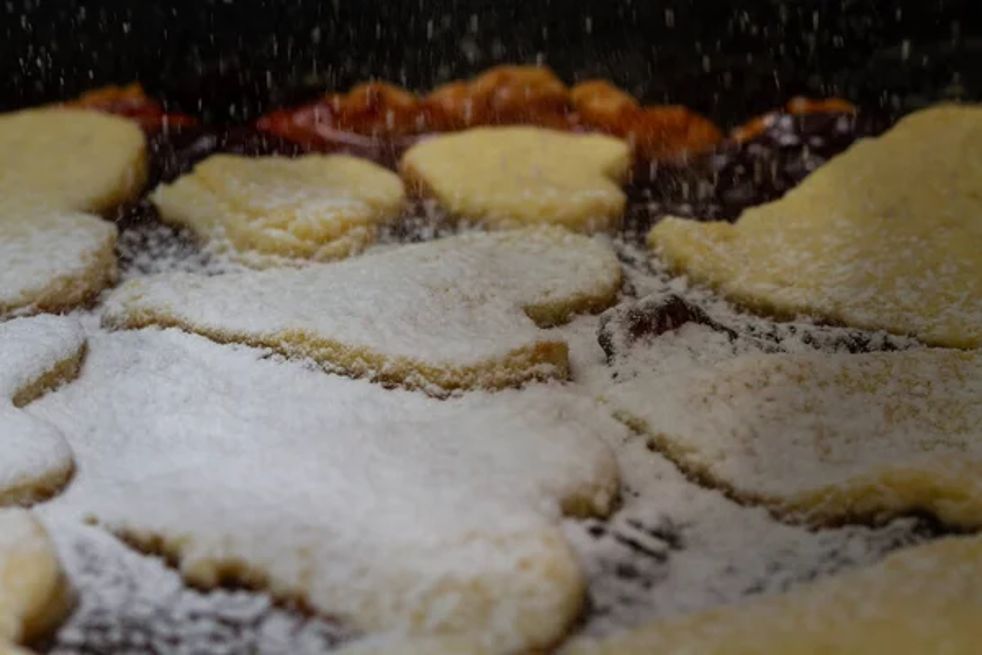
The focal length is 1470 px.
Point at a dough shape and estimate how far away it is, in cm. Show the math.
Location: (403, 307)
Opposite edges: (103, 316), (614, 297)
Apparent span = sqrt((614 - 103)^2 + (316 - 297)^2) = 511 px
Real span ≈ 6.0 cm
Depth = focal length * real span / apparent span = 1470 * 6.0 / 511 = 17.3 cm
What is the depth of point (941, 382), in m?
0.160
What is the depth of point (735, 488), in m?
0.148
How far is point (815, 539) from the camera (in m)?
0.143
